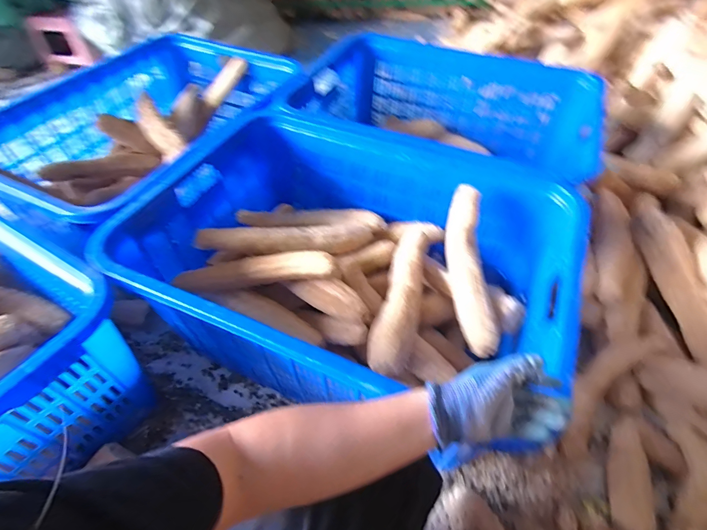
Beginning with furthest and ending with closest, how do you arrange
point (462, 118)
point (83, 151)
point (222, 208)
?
point (462, 118), point (83, 151), point (222, 208)

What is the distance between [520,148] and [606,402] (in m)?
0.873

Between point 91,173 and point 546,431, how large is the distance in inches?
50.66

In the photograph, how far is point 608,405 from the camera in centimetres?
88.7

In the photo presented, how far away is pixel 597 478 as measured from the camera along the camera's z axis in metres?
0.821

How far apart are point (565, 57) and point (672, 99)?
0.842 meters

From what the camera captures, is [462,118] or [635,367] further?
[462,118]

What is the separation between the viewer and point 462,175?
0.879 metres

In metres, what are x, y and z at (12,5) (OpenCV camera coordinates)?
(-1.437, -1.092, 1.624)

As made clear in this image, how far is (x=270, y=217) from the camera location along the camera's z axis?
1035mm

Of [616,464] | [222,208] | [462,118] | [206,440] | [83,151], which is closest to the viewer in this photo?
[206,440]

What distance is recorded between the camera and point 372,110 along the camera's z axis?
144.6 centimetres

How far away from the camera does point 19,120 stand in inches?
41.58

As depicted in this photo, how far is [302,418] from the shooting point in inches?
14.18

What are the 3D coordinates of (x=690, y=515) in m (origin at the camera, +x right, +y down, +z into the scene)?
(0.628, 0.467, 0.719)

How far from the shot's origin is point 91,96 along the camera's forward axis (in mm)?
1196

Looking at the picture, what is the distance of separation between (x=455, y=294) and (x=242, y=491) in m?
0.582

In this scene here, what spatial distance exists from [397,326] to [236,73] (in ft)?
3.242

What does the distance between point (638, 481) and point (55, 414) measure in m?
1.068

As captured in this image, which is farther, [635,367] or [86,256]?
[635,367]

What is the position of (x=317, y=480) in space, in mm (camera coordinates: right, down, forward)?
(-33, 197, 352)

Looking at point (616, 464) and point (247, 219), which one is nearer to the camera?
point (616, 464)

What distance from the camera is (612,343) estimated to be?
2.815 ft
